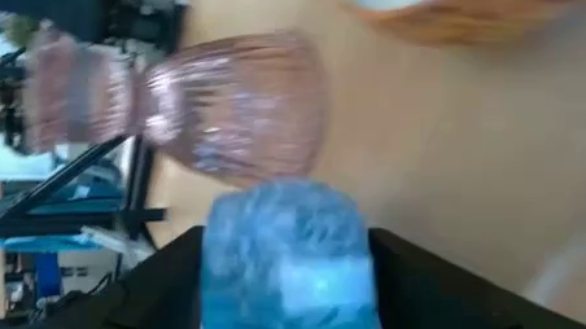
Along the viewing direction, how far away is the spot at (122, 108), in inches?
5.3
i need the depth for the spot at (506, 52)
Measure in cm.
10.1
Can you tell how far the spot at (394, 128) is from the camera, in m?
0.126
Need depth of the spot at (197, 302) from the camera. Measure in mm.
90
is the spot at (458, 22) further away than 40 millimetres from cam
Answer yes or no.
Yes
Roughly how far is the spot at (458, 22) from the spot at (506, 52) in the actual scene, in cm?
2.8
